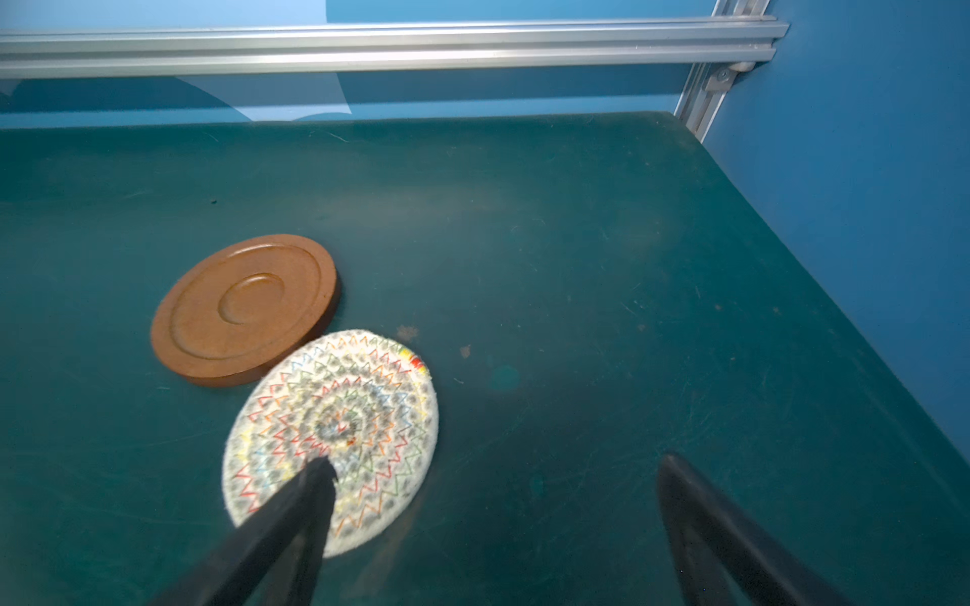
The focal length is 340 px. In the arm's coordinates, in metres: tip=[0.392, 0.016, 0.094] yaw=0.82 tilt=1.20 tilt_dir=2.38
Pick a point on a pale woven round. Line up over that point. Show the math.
Pale woven round: pixel (335, 425)
Going straight down, the gripper lands at: (482, 526)
Error right in the image ≈ -0.077 m
Error up in the image ≈ 0.042 m
Image right, in the arm's axes = (cos(yaw), sin(yaw)) = (cos(0.82), sin(0.82)) = (0.682, 0.731)
Image up, in the arm's axes = (-sin(yaw), cos(yaw)) = (-0.731, 0.682)
Move = error right * image right + error up * image up = -0.077 * (0.682, 0.731) + 0.042 * (-0.731, 0.682) = (-0.083, -0.028) m
New position = tip + move = (0.392, 0.016) + (-0.083, -0.028) = (0.309, -0.012) m
Length of the move = sqrt((-0.083)^2 + (-0.028)^2) = 0.088 m
Lined up to begin with (within 0.02 m)? 0.088 >= 0.02, so no
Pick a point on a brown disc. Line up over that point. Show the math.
Brown disc: pixel (243, 309)
Going straight down, the gripper lands at: (482, 526)
Error right in the image ≈ -0.160 m
Error up in the image ≈ 0.114 m
Image right, in the arm's axes = (cos(yaw), sin(yaw)) = (cos(0.82), sin(0.82)) = (0.682, 0.731)
Image up, in the arm's axes = (-sin(yaw), cos(yaw)) = (-0.731, 0.682)
Move = error right * image right + error up * image up = -0.160 * (0.682, 0.731) + 0.114 * (-0.731, 0.682) = (-0.192, -0.039) m
New position = tip + move = (0.392, 0.016) + (-0.192, -0.039) = (0.200, -0.023) m
Length of the move = sqrt((-0.192)^2 + (-0.039)^2) = 0.196 m
Lined up to begin with (within 0.02 m)? 0.196 >= 0.02, so no
